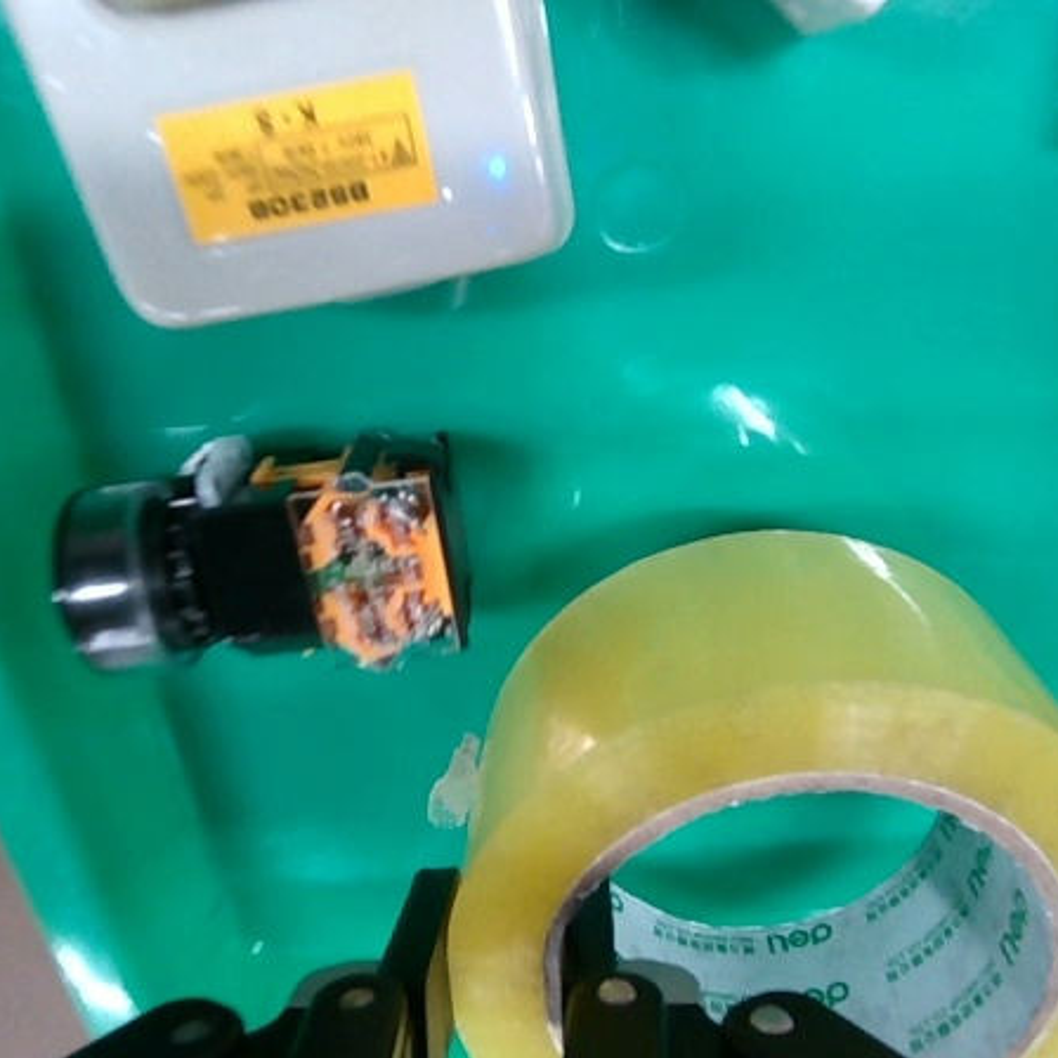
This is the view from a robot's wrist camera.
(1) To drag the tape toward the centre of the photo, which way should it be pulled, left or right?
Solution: left
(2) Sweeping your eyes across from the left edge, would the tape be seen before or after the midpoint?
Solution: after
